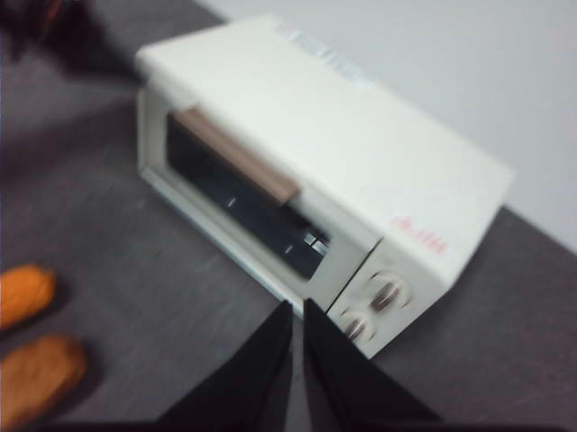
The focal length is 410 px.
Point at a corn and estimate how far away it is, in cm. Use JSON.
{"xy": [22, 292], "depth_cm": 37.9}
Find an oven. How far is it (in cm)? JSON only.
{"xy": [343, 126], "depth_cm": 40.8}
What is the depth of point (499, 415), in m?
0.479
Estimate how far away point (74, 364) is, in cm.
35.2
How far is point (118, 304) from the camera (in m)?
0.436
